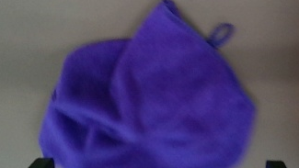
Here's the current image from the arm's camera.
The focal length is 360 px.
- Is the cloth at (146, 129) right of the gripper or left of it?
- I'd say left.
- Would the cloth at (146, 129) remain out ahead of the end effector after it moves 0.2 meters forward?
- No.
